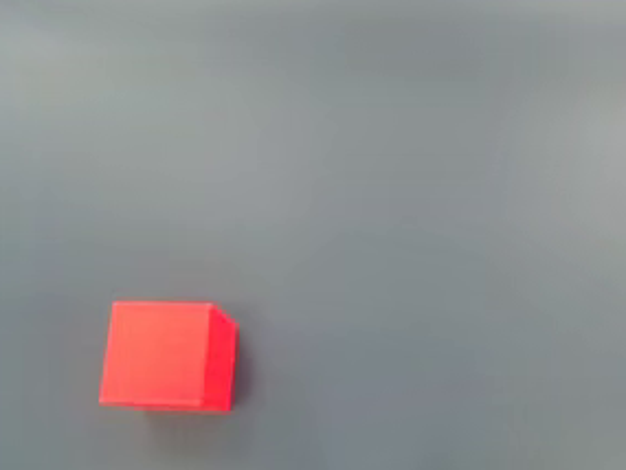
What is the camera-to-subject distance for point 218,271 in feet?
0.72

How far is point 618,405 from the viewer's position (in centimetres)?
18.6

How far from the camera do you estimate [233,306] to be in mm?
213

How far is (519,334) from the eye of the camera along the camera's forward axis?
19.9cm

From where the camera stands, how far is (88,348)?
0.696ft

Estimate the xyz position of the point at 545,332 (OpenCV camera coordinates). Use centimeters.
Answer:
(8.8, 3.7, 19.8)

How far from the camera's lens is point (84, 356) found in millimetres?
211

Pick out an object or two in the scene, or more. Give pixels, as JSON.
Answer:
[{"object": "red cube", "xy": [170, 359]}]

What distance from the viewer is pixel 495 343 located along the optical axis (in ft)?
0.65

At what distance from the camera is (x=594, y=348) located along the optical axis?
195mm
